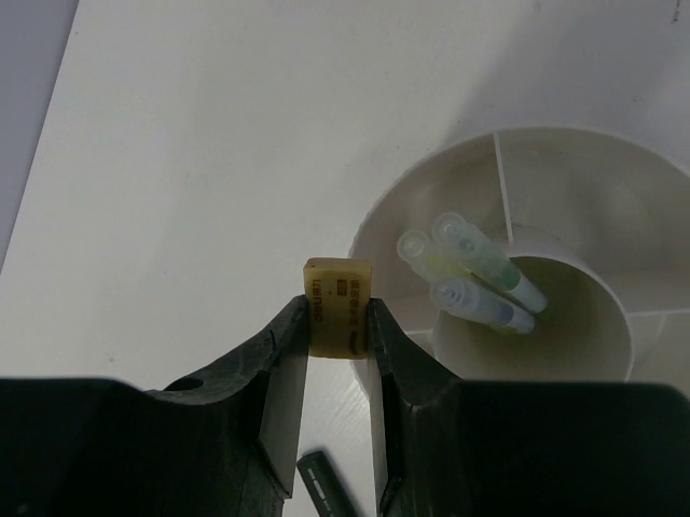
(1) How far off is the surface at 127,299 from whoever took this picture?
Solution: 13.7 in
(2) Checking: how far is the surface at 326,143 from my camera right now?
Solution: 10.8 in
(3) Next: the surface at 429,327 or the surface at 21,317, which is closer to the camera?
Solution: The surface at 429,327
(4) Give me the depth of the surface at 650,173.
Solution: 5.7 in
(5) Measure the surface at 650,173 to the surface at 21,317, straight line.
Solution: 19.4 in
